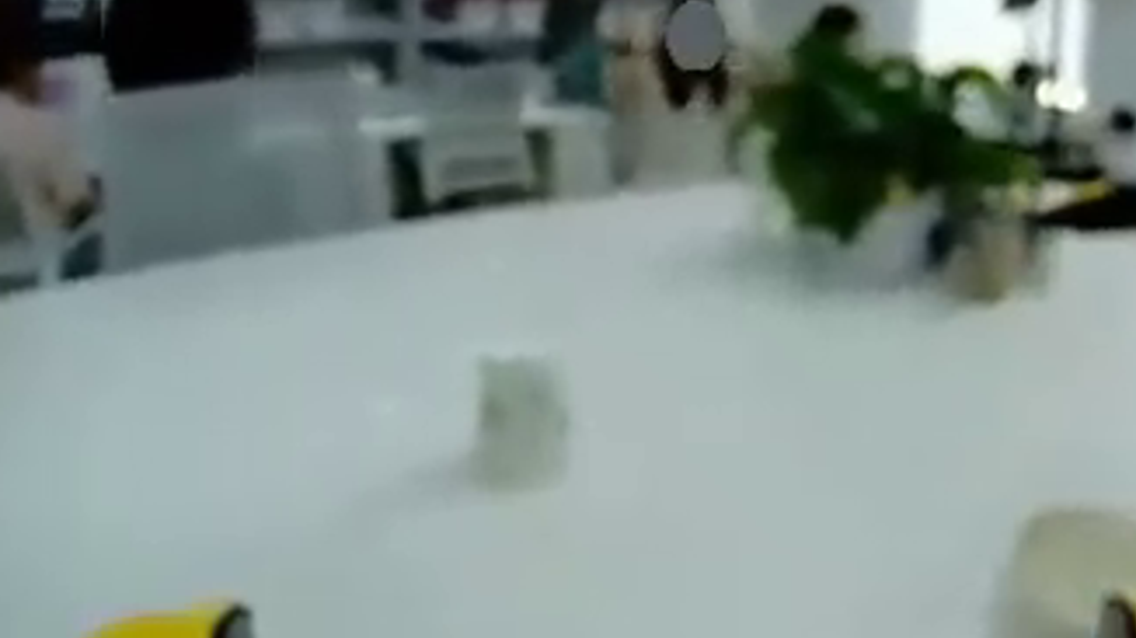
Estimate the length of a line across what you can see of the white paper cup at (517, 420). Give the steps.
Physical size ~ 5.4 cm
Edge pixels: (479, 420), (566, 420)
Apparent size = 566 - 479 = 87 px
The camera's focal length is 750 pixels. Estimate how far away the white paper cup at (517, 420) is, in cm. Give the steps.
Distance from the camera = focal length * physical size / apparent size = 750 * 5.4 / 87 = 46.6 cm
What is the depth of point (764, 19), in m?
7.16
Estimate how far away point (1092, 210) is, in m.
0.37
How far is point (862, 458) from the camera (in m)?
0.49
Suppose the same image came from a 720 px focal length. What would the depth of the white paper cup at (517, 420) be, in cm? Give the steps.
Distance from the camera = focal length * physical size / apparent size = 720 * 5.4 / 87 = 44.7 cm
